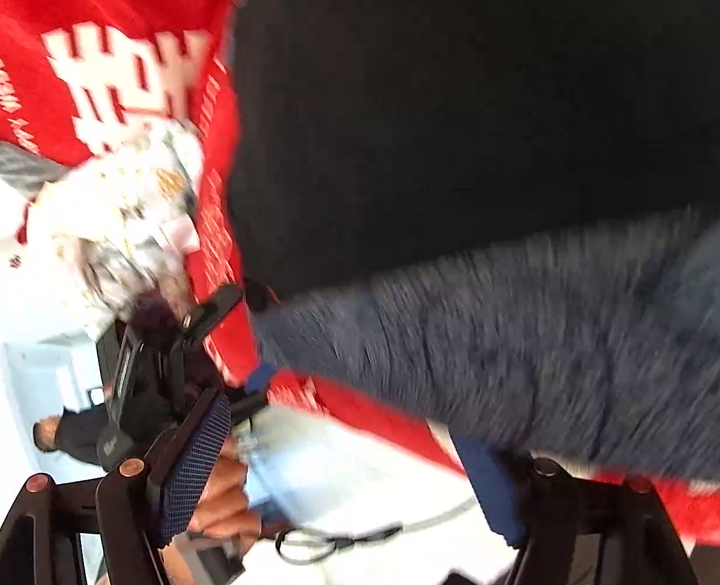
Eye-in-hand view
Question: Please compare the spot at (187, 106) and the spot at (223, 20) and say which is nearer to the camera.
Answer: spot at (223, 20)

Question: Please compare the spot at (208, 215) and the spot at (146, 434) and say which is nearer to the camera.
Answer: spot at (146, 434)

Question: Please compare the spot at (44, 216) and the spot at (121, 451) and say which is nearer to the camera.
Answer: spot at (121, 451)

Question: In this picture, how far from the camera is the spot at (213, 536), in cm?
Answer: 15.3

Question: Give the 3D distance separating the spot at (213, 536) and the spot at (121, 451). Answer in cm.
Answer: 6.9

